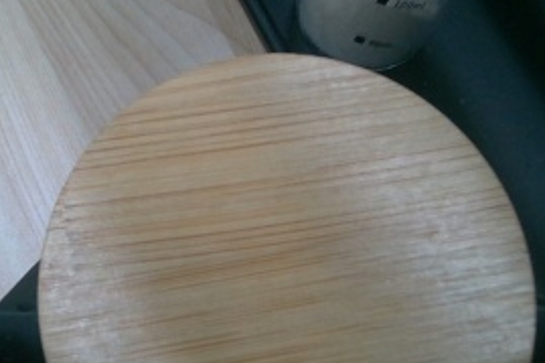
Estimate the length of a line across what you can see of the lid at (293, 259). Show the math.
True span ≈ 6.0 cm
Endpoints: (43, 259), (527, 259)
Span in the image = 527 − 43 = 484 px
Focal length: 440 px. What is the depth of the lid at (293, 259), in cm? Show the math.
Depth = focal length × true span ÷ span in the image = 440 × 6.0 ÷ 484 = 5.5 cm
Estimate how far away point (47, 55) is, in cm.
20.2
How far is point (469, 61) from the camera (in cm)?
19.4
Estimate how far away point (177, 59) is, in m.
0.204
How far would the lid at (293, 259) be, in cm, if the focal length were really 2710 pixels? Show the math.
Depth = focal length × true span ÷ span in the image = 2710 × 6.0 ÷ 484 = 33.6 cm
